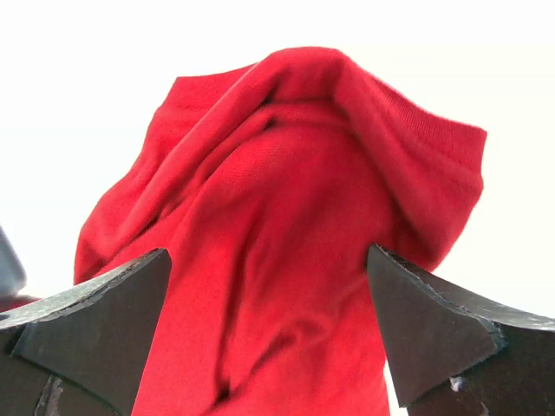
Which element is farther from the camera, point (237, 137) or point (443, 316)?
point (237, 137)

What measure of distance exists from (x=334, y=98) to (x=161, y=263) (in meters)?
0.097

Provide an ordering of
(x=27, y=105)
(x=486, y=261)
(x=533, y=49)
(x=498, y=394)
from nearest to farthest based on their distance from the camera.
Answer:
(x=498, y=394) → (x=533, y=49) → (x=486, y=261) → (x=27, y=105)

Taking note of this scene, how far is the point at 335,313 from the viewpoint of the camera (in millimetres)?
159

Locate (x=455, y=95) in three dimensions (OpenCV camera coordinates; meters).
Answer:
(0.071, -0.046, 0.137)

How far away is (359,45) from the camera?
0.464ft

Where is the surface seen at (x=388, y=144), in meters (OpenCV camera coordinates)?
(0.043, -0.026, 0.134)

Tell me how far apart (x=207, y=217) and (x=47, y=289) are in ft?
0.604

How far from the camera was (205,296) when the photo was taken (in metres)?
0.168

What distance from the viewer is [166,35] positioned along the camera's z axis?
16.5 centimetres

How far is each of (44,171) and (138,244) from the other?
104mm

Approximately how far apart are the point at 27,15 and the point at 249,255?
17.9 cm

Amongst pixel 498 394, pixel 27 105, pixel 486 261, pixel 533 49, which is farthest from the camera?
pixel 27 105

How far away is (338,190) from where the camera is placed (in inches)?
5.84

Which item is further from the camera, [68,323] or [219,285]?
[219,285]

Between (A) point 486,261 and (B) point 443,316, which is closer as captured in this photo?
(B) point 443,316

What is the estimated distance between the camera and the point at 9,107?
211mm

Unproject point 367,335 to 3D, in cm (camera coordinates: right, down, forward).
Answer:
(4.2, 6.0, 16.4)

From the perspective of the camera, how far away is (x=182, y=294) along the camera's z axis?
0.559 feet

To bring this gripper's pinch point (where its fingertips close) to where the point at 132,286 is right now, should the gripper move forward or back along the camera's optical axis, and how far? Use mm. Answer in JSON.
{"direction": "back", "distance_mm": 37}

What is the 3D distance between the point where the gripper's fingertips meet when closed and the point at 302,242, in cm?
1.8

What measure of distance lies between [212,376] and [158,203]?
0.306 ft

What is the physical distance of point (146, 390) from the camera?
0.188m

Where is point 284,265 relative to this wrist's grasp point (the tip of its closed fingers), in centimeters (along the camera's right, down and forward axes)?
(0.8, 0.6, 1.0)

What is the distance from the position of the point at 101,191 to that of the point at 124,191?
1.78 inches

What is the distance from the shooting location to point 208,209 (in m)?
0.155

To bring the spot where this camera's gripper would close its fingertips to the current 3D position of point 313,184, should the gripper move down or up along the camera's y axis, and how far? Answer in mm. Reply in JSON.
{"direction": "up", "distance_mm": 31}
